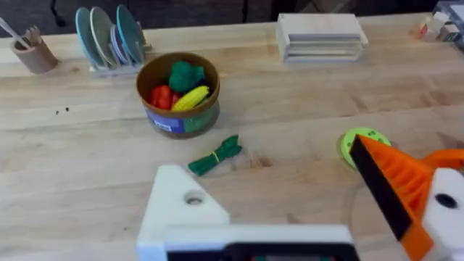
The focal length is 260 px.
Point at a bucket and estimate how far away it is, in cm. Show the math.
Position in the image: (179, 124)
Opposite edges: (177, 52), (177, 138)
Apparent size = 138 - 52 = 86 px
Physical size ~ 15.5 cm
Depth = focal length * physical size / apparent size = 260 * 15.5 / 86 = 46.9 cm
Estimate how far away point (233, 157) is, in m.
0.478
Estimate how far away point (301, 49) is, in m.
0.609
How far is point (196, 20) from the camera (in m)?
2.075
